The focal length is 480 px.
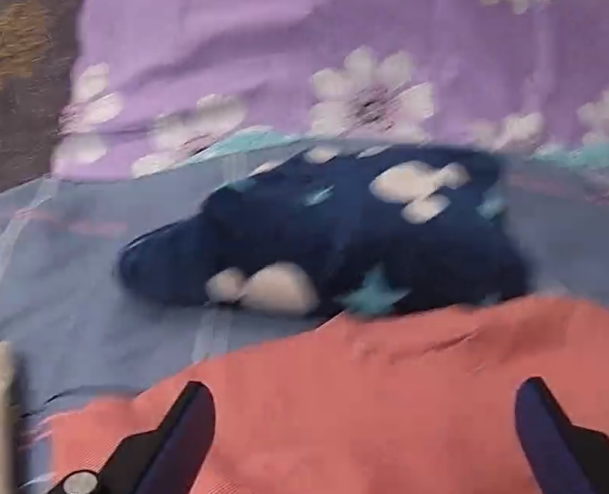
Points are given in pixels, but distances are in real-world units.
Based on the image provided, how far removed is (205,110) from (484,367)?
2.253ft

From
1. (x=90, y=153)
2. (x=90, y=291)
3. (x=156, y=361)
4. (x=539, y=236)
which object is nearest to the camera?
(x=156, y=361)

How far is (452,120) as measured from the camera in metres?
0.861

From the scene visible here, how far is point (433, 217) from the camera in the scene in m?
0.371

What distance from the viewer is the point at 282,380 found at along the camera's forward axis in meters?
0.334

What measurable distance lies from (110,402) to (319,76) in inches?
27.92

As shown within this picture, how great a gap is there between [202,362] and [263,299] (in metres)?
0.073

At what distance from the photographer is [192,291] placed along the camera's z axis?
0.399 m

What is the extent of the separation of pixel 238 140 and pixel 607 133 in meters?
0.785

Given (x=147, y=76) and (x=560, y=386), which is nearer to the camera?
(x=560, y=386)

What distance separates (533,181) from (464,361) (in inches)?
16.04

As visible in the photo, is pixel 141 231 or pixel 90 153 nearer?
pixel 141 231

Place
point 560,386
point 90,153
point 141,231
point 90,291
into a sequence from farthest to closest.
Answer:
point 90,153 > point 141,231 > point 90,291 > point 560,386

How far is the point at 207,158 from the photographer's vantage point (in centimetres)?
76.9

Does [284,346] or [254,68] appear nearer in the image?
[284,346]

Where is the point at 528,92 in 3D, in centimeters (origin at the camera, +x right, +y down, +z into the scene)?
(45.3, -32.7, 87.2)

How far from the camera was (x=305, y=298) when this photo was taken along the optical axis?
380 millimetres

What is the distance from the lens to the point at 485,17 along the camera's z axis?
85.2 cm

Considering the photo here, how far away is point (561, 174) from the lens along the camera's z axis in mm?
667

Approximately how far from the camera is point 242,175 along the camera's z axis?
2.150 feet

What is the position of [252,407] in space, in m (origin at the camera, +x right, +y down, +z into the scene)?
(-0.038, 0.110, 0.317)

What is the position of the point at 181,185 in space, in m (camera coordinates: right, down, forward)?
(-0.180, -0.089, 0.673)

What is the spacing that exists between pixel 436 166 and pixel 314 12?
554mm
